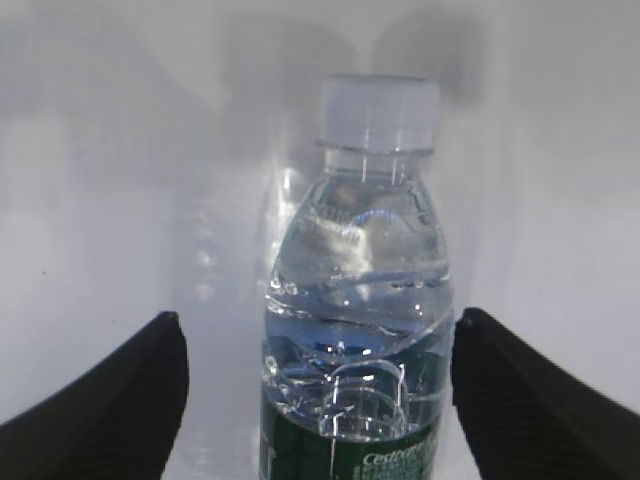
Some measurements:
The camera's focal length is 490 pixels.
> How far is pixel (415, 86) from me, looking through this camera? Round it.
Maybe 16cm.
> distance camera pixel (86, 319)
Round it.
I'd say 19cm.
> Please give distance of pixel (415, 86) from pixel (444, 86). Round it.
Approximately 1cm.
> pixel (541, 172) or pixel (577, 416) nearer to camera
Pixel (577, 416) is closer to the camera.
